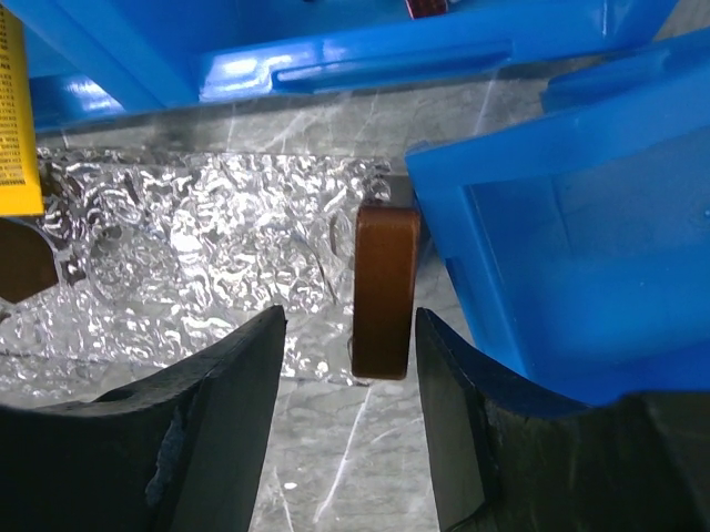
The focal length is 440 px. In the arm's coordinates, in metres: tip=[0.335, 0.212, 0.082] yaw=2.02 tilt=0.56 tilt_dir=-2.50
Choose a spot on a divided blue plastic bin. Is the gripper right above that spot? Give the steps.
Divided blue plastic bin: at (568, 216)
Where the gripper would land: (347, 317)
Gap right in the picture: about 0.090 m
Gap up in the picture: about 0.022 m
Picture right, in the arm's axes = (cos(yaw), sin(yaw)) = (cos(2.02), sin(2.02)) = (-0.434, 0.901)
Picture up, in the arm's axes = (-sin(yaw), cos(yaw)) = (-0.901, -0.434)
Move = gap right * picture right + gap up * picture up = 0.090 * (-0.434, 0.901) + 0.022 * (-0.901, -0.434) = (-0.059, 0.072) m
Target = tip + move = (0.335, 0.212) + (-0.059, 0.072) = (0.276, 0.284) m
Distance to move = sqrt((-0.059)^2 + 0.072^2) = 0.093 m
Lined up (within 0.02 m)? 0.093 >= 0.02, so no
